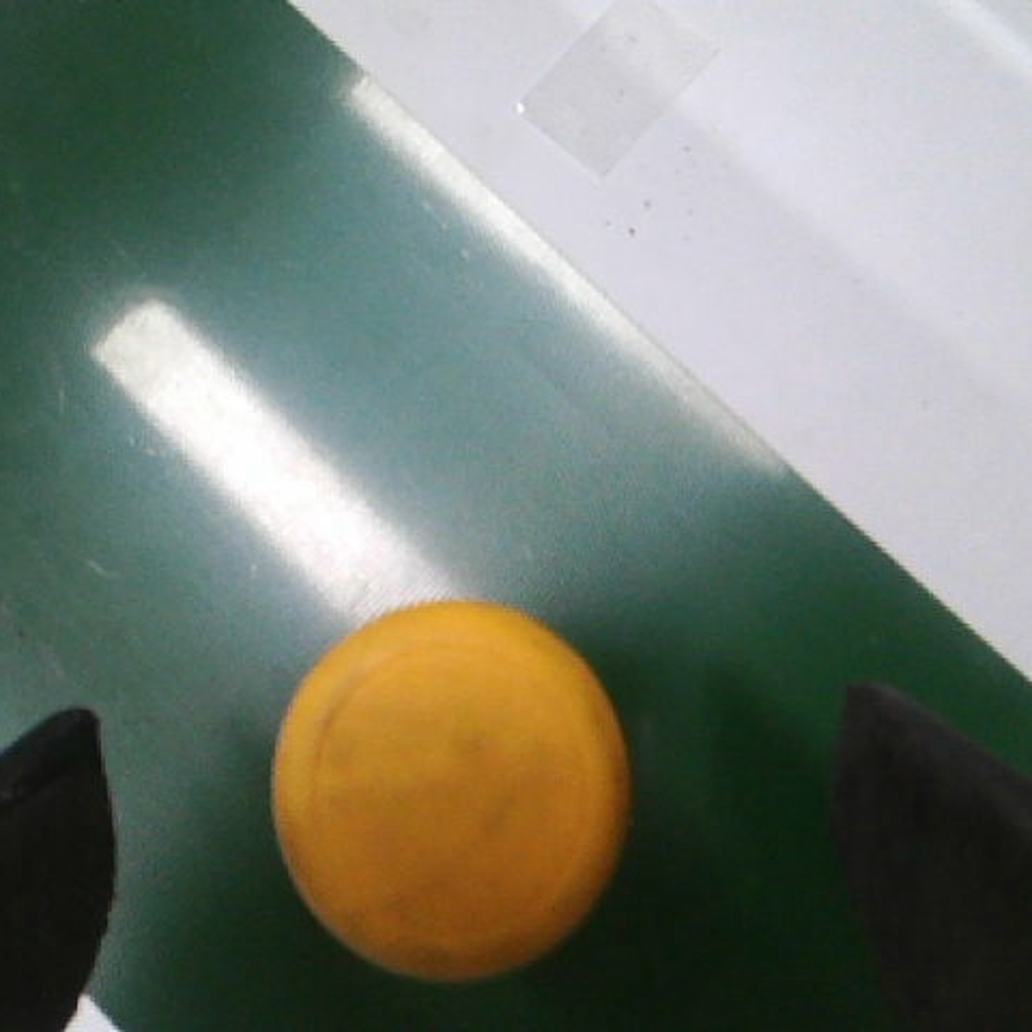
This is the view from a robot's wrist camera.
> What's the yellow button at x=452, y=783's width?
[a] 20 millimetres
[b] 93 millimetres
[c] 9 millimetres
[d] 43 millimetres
d
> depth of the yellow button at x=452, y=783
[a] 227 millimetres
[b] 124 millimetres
b
